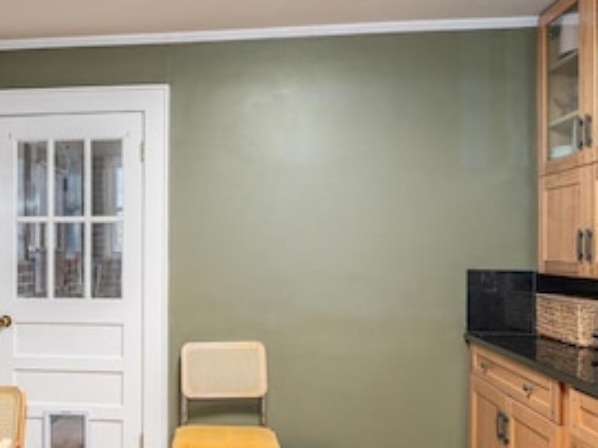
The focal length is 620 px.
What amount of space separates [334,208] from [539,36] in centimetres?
127

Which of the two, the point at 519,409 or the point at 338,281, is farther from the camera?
the point at 338,281

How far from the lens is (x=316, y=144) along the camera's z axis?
3397mm

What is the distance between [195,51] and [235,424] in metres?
2.00

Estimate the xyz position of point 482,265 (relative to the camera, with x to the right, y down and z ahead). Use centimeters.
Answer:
(87, 22, 345)

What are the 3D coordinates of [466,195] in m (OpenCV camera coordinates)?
(0.80, -0.14, 3.45)

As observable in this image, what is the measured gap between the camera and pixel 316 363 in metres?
3.34

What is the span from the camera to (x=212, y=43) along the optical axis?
3.36 metres

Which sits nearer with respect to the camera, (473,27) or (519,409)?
(519,409)

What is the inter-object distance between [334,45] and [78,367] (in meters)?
2.19

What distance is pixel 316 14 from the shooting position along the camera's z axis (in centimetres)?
318

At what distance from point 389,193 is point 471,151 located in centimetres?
45

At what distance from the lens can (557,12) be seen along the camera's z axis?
3222 mm

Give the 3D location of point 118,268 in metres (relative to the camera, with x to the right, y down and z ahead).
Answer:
(-0.99, 0.24, 3.26)

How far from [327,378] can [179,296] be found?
2.89 feet

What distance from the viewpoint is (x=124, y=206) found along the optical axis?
328 cm

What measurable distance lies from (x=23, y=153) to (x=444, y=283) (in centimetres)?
235

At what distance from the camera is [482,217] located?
3.46m

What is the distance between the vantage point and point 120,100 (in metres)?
3.29

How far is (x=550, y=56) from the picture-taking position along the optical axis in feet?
10.9
